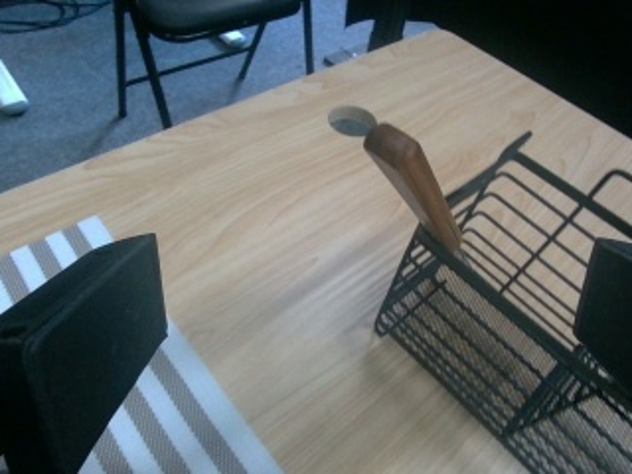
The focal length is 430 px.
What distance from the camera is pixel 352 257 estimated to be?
0.329 meters

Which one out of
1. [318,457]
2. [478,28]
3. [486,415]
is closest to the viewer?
[318,457]

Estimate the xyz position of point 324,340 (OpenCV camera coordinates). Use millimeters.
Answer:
(6, 69, 286)

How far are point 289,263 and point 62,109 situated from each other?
128.6 centimetres

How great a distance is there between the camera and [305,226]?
1.127ft

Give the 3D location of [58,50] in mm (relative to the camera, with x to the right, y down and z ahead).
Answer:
(-875, -635, 1476)

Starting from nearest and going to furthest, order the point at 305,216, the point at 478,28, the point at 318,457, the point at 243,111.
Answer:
the point at 318,457 < the point at 305,216 < the point at 243,111 < the point at 478,28

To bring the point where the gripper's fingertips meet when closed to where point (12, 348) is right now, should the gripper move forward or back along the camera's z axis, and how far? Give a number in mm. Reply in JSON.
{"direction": "back", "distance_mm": 59}

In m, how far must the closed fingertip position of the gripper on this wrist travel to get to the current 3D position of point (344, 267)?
0.211

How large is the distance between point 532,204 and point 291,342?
25.7 centimetres

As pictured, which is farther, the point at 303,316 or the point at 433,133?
the point at 433,133

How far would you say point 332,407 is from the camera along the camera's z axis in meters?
0.260

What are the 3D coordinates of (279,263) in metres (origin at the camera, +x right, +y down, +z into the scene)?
(-0.027, 0.020, 0.319)

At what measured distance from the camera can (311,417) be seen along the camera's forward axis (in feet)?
0.837

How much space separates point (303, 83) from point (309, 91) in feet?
0.048

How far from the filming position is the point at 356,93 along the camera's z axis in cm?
46.0

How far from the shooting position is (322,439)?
9.79 inches

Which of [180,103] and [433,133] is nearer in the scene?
[433,133]

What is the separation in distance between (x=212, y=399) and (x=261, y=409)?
0.098 feet

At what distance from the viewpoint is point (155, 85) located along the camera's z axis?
0.926 metres

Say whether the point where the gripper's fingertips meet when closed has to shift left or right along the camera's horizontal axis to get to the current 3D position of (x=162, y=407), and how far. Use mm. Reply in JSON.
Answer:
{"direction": "left", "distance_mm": 102}

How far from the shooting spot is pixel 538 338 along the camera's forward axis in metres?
0.163

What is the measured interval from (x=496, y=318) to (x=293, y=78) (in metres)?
1.367

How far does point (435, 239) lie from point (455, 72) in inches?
15.62

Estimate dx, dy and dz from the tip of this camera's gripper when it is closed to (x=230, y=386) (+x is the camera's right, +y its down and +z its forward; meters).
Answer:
(-0.065, 0.083, 0.149)

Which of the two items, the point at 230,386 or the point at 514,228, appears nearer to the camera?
the point at 230,386

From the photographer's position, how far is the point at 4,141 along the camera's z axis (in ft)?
3.932
